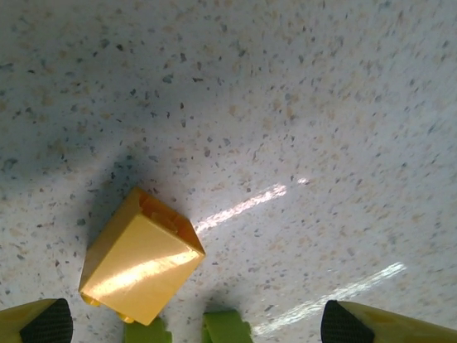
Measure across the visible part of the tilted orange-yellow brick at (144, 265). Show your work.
Physical span ≈ 3.9 cm
Opposite edges: (100, 234), (177, 289)
Span in pixels = sqrt((177 - 100)^2 + (289 - 234)^2) = 95 px
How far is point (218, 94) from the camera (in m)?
0.133
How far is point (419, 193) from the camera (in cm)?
17.1
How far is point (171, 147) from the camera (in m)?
0.137
